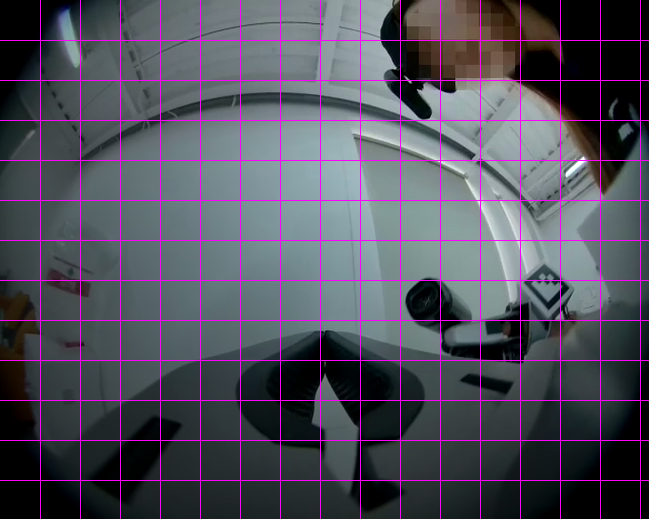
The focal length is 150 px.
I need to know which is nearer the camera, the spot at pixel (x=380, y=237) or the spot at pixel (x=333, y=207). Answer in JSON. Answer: {"answer": "spot at pixel (x=333, y=207)"}
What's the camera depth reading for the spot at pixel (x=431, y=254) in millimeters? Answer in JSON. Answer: {"answer_mm": 821}
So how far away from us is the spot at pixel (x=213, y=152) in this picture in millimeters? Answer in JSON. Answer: {"answer_mm": 647}
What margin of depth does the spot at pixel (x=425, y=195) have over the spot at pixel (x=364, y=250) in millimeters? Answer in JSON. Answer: {"answer_mm": 467}
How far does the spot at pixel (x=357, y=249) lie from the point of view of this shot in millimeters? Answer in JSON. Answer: {"answer_mm": 563}
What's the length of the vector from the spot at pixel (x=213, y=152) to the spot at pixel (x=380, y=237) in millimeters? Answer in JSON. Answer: {"answer_mm": 1059}
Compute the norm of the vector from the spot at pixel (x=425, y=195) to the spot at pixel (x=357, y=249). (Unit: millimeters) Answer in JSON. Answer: {"answer_mm": 940}
